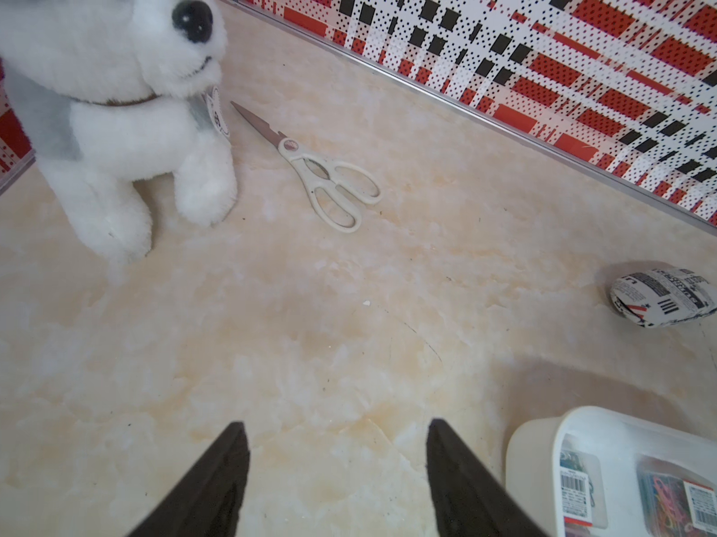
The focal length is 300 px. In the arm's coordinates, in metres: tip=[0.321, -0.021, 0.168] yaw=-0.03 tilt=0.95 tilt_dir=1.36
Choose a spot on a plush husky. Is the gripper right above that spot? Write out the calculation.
Plush husky: pixel (111, 68)
Where the gripper would land: (285, 430)
Error right in the image: about -0.108 m
Error up in the image: about 0.145 m
Image right, in the arm's axes = (cos(yaw), sin(yaw)) = (cos(-0.03), sin(-0.03)) = (1.000, -0.030)
Image up, in the arm's axes = (-sin(yaw), cos(yaw)) = (0.030, 1.000)
Move = error right * image right + error up * image up = -0.108 * (1.000, -0.030) + 0.145 * (0.030, 1.000) = (-0.104, 0.148) m
Target = tip + move = (0.321, -0.021) + (-0.104, 0.148) = (0.217, 0.127) m
Distance to move = sqrt((-0.104)^2 + 0.148^2) = 0.181 m
Lined up (within 0.02 m)? 0.181 >= 0.02, so no
